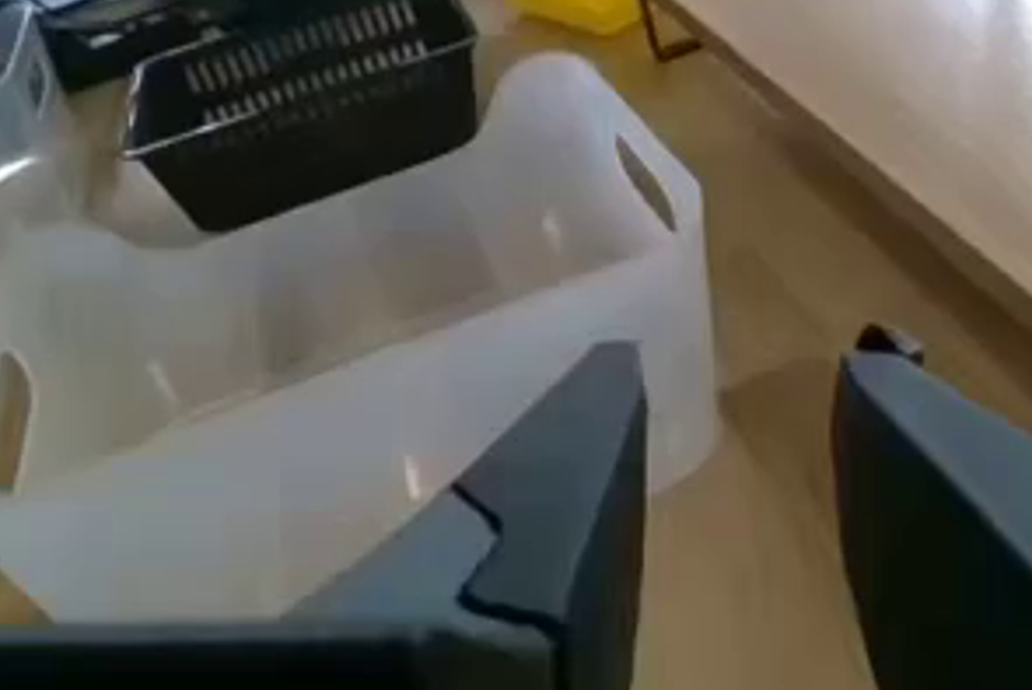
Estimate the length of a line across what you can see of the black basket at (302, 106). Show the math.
Real span: about 14.4 cm
Edges: (144, 161), (471, 47)
Span in the image = sqrt((471 - 144)^2 + (161 - 47)^2) = 346 px
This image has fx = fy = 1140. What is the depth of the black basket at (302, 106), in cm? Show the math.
Distance from the camera = focal length * real span / span in the image = 1140 * 14.4 / 346 = 47.4 cm
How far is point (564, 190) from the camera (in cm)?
41.3
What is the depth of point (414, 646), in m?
0.034
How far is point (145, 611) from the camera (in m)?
0.280
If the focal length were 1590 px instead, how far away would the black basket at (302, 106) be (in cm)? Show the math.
Distance from the camera = focal length * real span / span in the image = 1590 * 14.4 / 346 = 66.2 cm
